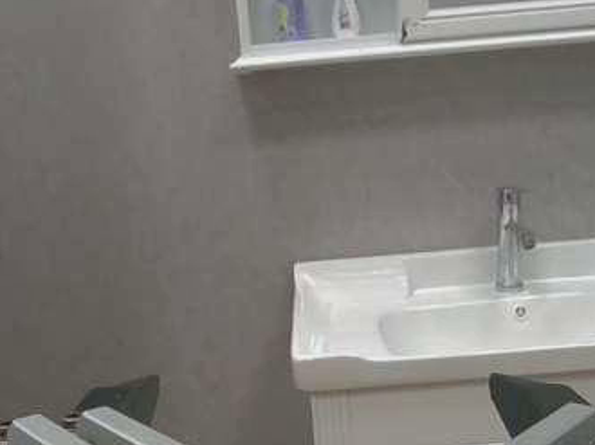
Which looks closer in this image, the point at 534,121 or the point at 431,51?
the point at 431,51

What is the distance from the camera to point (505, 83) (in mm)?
1321

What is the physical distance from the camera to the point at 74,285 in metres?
1.391

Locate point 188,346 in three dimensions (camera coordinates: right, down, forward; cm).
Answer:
(-21.7, 24.7, 140.6)

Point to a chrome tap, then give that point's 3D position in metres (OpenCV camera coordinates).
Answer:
[511, 236], at (0.384, 0.026, 1.278)

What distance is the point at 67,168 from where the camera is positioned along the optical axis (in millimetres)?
1357

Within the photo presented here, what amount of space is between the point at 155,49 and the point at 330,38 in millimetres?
335

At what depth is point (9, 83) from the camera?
4.381ft

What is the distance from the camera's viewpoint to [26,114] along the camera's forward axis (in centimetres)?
134.3

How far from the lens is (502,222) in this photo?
4.188 feet

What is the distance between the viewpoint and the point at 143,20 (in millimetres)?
1314

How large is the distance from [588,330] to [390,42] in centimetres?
61.1

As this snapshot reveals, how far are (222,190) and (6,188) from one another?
0.422m

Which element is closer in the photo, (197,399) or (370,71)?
(370,71)

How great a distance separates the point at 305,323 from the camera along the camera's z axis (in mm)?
1093

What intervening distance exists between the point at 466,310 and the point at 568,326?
0.181 metres

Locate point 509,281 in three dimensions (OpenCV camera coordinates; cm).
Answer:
(38.7, 10.9, 130.0)

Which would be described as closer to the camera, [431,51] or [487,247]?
[431,51]
